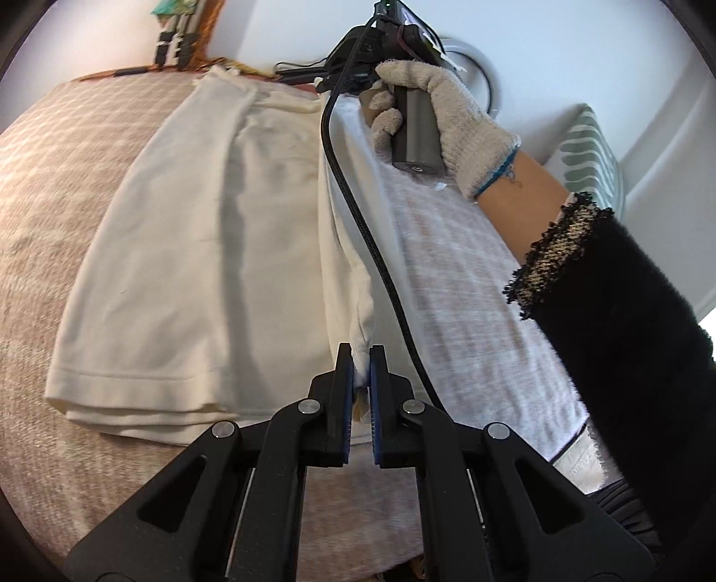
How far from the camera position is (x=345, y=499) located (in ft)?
0.32

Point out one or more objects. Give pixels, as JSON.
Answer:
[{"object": "beige striped bedspread", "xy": [54, 187]}, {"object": "green striped pillow", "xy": [591, 147]}]

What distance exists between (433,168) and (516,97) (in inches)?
23.86

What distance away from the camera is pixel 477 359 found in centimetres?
18.4

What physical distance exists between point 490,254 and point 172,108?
0.41 meters

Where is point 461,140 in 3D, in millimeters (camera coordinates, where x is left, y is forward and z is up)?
(-72, 165, 100)

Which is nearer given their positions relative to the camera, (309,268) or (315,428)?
(315,428)

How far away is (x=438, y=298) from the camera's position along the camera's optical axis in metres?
0.20

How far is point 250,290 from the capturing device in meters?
0.14

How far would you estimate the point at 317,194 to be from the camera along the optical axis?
0.21m

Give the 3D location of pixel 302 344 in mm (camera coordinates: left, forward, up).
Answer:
(28, 133, -30)

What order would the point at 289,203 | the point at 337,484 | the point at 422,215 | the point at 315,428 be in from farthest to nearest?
the point at 422,215, the point at 289,203, the point at 337,484, the point at 315,428

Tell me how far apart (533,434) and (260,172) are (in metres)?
0.30

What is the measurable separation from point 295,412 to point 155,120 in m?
0.30

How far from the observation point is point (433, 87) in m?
0.17

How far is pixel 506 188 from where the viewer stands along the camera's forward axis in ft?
0.49

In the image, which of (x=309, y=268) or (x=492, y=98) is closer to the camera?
(x=309, y=268)

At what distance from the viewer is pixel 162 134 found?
0.557ft
